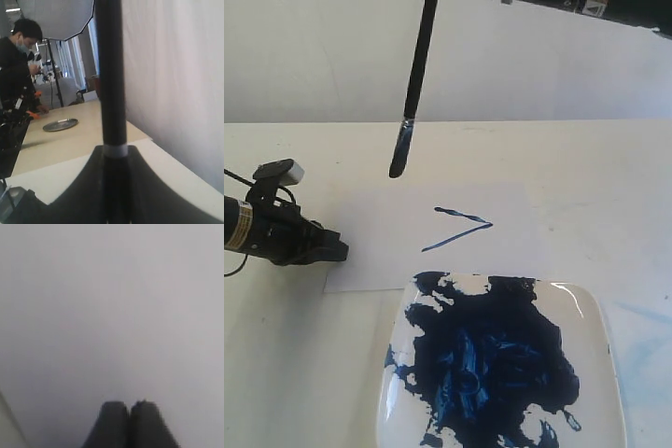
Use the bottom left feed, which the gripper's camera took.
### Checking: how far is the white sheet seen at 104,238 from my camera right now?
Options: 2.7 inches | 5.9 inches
5.9 inches

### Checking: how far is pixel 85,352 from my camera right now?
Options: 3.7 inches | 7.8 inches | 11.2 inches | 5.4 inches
5.4 inches

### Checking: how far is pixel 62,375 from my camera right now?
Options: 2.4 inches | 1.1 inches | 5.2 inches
5.2 inches

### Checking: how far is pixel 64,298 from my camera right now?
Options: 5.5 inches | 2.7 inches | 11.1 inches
5.5 inches

